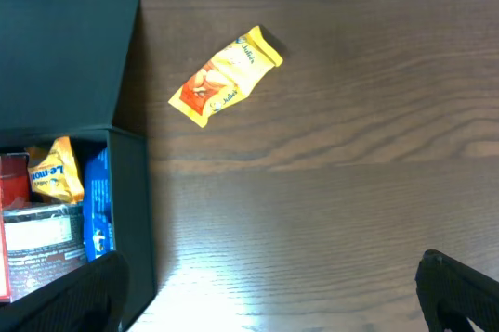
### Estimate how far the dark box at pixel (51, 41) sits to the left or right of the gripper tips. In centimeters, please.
23.0 left

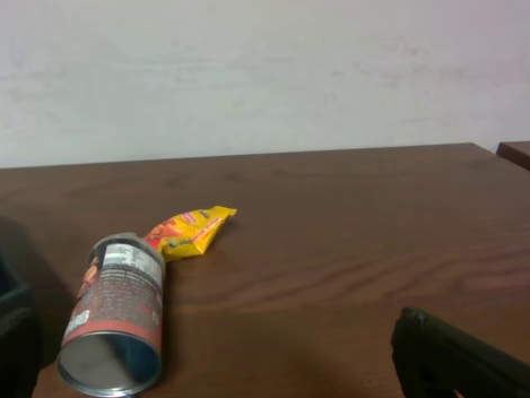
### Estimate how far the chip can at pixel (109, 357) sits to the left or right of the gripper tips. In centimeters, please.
6.6 left

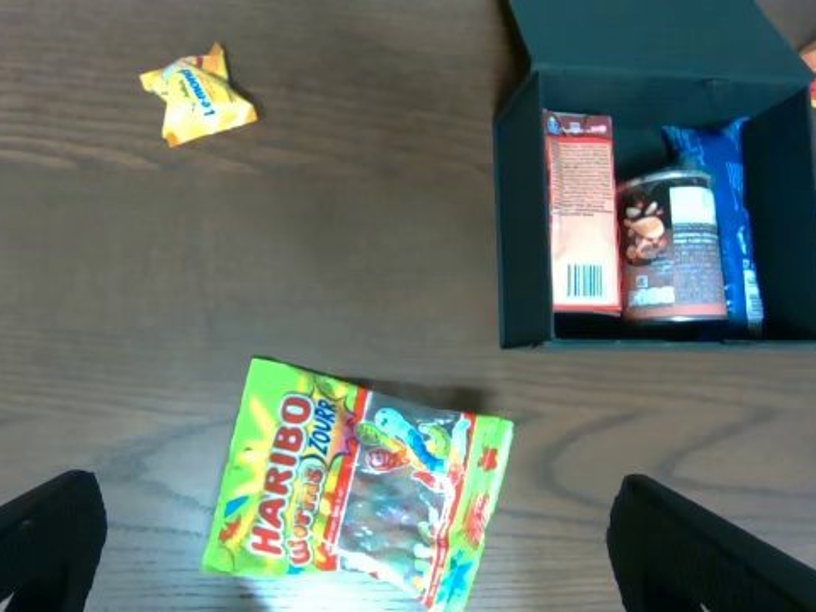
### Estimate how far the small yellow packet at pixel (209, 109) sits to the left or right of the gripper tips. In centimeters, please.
9.9 left

